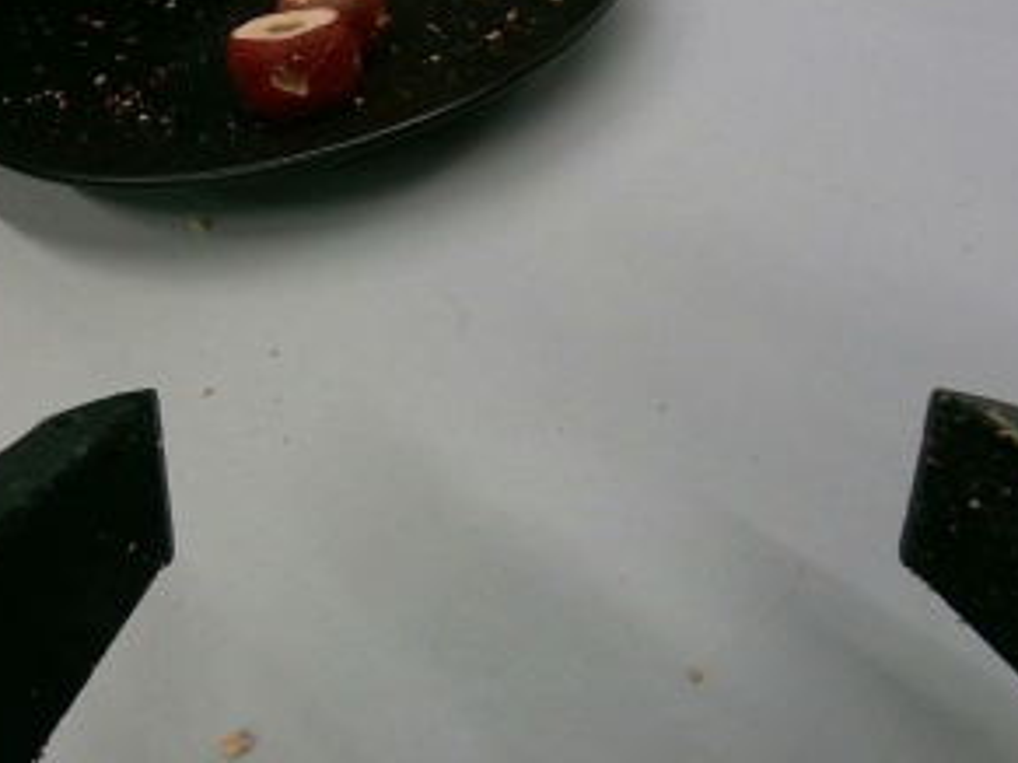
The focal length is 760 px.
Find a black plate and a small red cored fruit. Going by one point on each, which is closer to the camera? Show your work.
Black plate: at (85, 96), depth ≈ 20.8 cm
Small red cored fruit: at (292, 50), depth ≈ 17.3 cm
Compare the depths: 17.3 < 20.8
Closer to the camera: small red cored fruit
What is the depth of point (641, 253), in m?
0.165
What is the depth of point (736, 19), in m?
0.215
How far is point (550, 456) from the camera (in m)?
0.137
